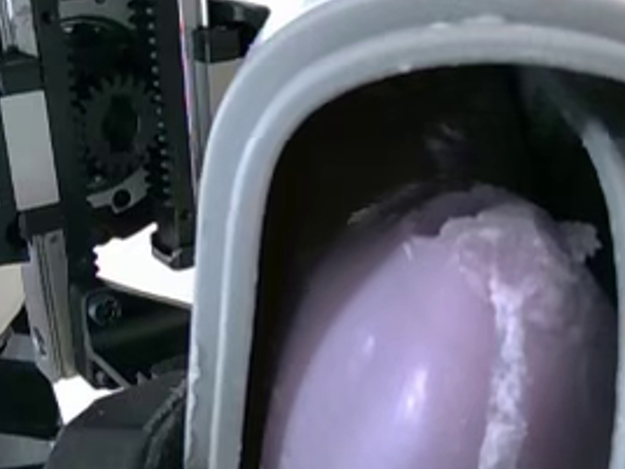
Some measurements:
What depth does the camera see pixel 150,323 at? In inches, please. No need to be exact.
6 in
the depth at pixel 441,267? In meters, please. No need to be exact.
0.06 m
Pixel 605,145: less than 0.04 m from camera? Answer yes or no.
no
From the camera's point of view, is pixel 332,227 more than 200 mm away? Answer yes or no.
no
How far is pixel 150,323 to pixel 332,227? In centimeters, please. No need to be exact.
10 cm
